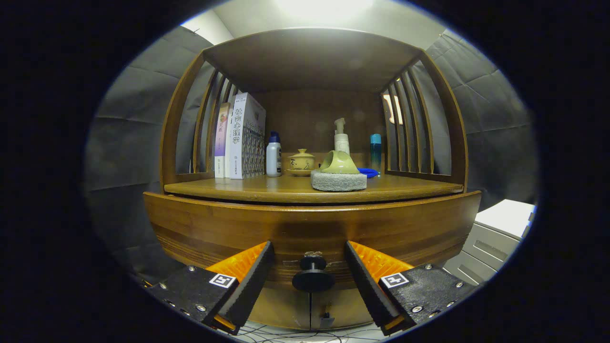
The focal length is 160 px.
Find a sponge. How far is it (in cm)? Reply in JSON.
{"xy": [327, 181], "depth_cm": 19.0}
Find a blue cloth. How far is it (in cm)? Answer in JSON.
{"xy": [371, 173], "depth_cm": 35.7}
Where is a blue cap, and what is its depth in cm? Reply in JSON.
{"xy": [375, 137], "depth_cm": 41.5}
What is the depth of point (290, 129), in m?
0.517
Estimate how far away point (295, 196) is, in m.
0.177
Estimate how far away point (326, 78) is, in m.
0.417
